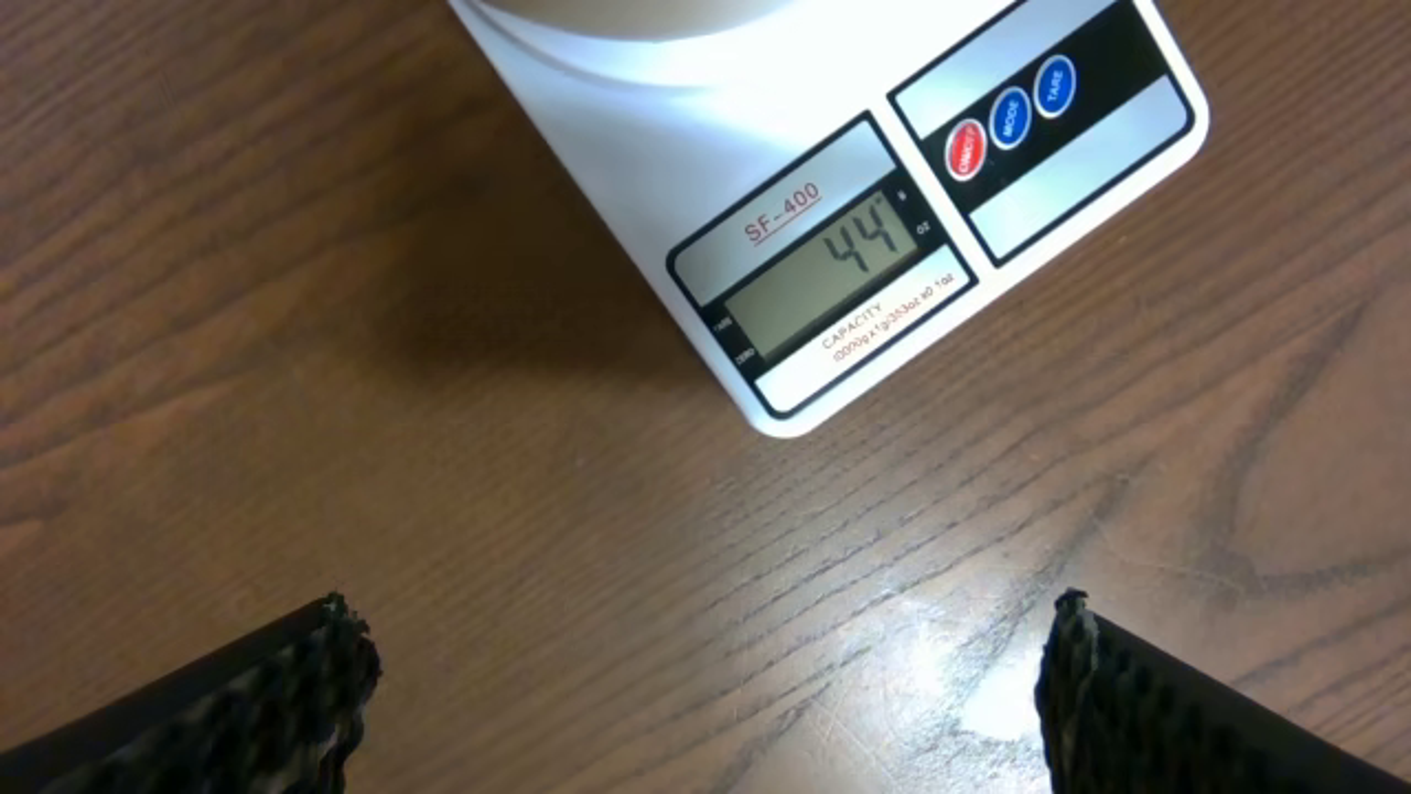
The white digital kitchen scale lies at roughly 19 cm from the camera.
